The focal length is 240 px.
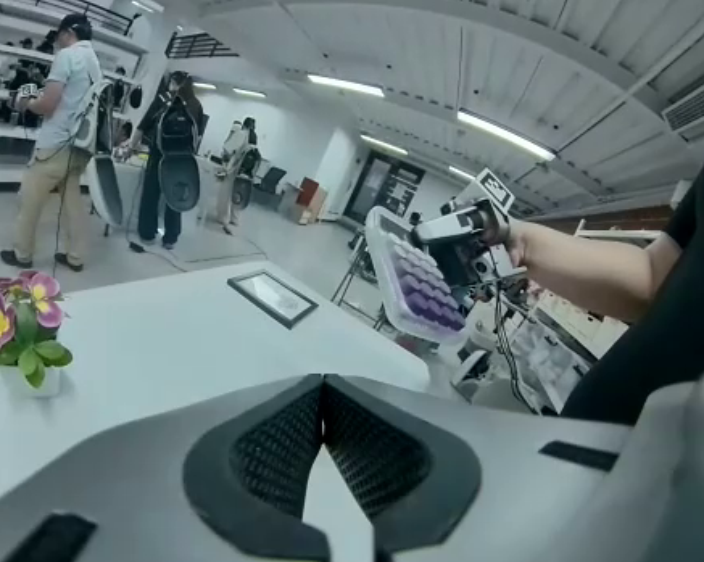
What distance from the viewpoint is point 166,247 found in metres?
1.867

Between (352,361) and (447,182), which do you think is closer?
(352,361)

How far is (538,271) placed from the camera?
0.336m

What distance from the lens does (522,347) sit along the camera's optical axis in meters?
2.142

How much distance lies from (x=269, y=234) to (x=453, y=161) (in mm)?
3746

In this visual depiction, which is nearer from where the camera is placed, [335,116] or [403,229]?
[403,229]

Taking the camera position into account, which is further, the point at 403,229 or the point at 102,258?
the point at 102,258

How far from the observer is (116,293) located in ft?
1.059

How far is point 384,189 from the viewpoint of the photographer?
4.542 m

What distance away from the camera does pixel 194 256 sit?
6.580ft

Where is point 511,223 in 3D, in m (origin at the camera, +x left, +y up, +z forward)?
(-0.235, 0.079, 0.323)

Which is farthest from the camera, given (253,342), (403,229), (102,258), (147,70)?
(147,70)

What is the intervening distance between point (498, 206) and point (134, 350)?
56.2 centimetres

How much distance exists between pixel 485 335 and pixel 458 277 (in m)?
2.563

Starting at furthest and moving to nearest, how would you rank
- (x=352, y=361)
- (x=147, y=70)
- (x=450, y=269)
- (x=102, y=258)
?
(x=147, y=70) → (x=102, y=258) → (x=352, y=361) → (x=450, y=269)

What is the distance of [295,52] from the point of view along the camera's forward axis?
110.98 inches

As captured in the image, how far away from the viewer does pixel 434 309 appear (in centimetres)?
20.7

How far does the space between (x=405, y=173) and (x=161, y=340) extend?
4.812m

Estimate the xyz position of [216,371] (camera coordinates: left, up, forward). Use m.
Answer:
(0.205, -0.146, 0.335)

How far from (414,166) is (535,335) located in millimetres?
3567

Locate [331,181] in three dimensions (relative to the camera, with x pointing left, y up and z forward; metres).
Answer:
(0.387, 1.970, 4.519)

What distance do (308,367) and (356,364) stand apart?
12.3 centimetres

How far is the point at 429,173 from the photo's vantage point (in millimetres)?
4366
